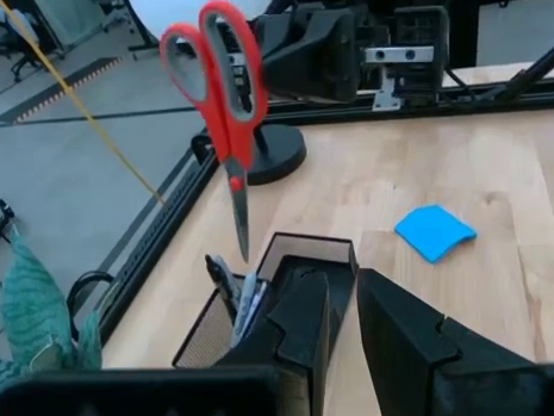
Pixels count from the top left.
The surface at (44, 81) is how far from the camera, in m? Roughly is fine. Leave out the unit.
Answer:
5.0
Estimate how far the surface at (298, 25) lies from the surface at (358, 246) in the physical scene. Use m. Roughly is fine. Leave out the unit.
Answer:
0.3
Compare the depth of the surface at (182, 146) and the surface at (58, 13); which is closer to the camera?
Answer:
surface at (182, 146)
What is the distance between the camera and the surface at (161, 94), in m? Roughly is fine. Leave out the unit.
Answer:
3.7
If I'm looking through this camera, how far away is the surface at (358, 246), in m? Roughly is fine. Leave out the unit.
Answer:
0.5
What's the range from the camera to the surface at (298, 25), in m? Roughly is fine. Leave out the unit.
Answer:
0.3
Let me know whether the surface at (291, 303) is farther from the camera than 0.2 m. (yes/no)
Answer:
No.
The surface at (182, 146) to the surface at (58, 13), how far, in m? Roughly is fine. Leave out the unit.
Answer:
4.2
